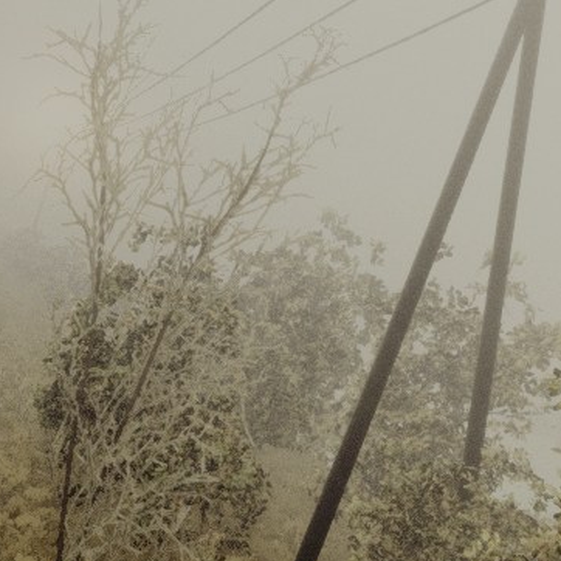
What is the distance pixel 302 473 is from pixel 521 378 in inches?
299

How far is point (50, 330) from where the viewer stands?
2183 cm

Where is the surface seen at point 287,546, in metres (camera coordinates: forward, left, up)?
(10.79, -0.10, -5.77)

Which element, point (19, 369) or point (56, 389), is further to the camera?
point (19, 369)

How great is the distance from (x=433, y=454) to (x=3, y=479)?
9.19 meters

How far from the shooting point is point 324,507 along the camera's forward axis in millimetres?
6980

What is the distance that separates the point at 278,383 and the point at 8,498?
7311 millimetres

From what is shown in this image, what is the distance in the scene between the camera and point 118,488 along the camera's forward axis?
635 centimetres

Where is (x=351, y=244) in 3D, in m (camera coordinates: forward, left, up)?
(16.40, -2.16, 1.15)

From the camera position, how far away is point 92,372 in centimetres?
930

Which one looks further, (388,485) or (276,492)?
(276,492)

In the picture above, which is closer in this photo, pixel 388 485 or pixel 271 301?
pixel 388 485

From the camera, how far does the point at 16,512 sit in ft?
28.0

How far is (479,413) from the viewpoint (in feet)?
26.6

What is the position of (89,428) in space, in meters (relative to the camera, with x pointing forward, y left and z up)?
(9.68, 3.93, -3.04)

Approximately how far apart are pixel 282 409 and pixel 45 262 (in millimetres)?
26543

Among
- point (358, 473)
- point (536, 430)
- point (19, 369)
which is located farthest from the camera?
point (536, 430)

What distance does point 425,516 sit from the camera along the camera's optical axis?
7966mm

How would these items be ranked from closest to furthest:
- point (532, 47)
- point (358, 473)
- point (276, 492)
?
point (532, 47), point (358, 473), point (276, 492)

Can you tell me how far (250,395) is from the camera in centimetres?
1318

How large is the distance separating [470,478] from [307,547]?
2.72 meters

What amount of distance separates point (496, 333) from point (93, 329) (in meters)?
6.15

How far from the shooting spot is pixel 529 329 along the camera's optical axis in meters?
10.2
